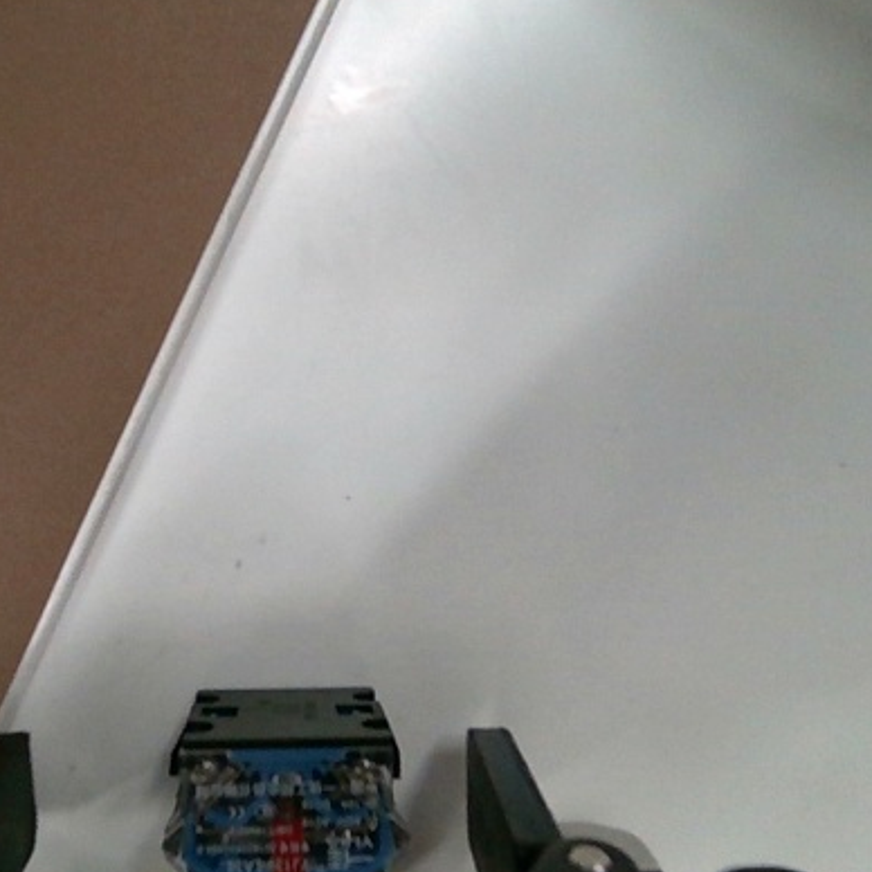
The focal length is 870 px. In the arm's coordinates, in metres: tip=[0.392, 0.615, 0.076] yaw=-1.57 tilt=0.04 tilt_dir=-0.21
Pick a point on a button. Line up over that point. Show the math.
Button: at (284, 807)
Where the gripper would land: (251, 758)
Error right in the image ≈ 0.006 m
Error up in the image ≈ -0.001 m
Image right, in the arm's axes = (cos(yaw), sin(yaw)) = (cos(-1.57), sin(-1.57)) = (0.001, -1.000)
Image up, in the arm's axes = (-sin(yaw), cos(yaw)) = (1.000, 0.001)
Move = error right × image right + error up × image up = 0.006 × (0.001, -1.000) + (-0.001) × (1.000, 0.001) = (-0.001, -0.006) m
New position = tip + move = (0.392, 0.615) + (-0.001, -0.006) = (0.391, 0.609) m
Distance to move = √((-0.001)² + (-0.006)²) = 0.006 m
Lined up to begin with (within 0.02 m)? 0.006 < 0.02, so yes
